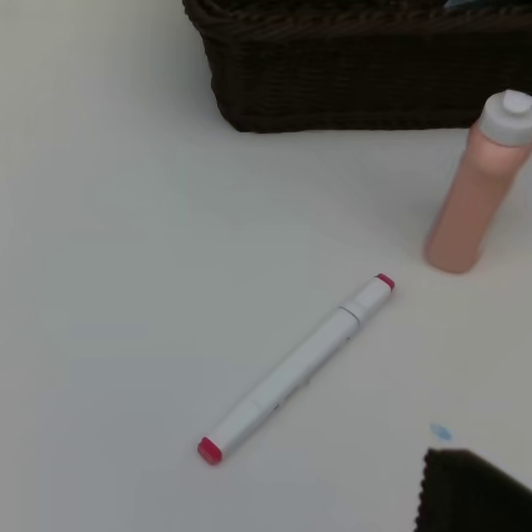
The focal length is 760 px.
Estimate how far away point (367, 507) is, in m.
0.348
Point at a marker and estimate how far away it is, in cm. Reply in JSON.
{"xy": [296, 369], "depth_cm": 38.3}
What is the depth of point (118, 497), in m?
0.356
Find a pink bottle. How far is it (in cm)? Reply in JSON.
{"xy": [477, 191], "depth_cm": 37.7}
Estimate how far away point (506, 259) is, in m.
0.436
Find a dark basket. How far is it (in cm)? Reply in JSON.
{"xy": [350, 78], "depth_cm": 45.7}
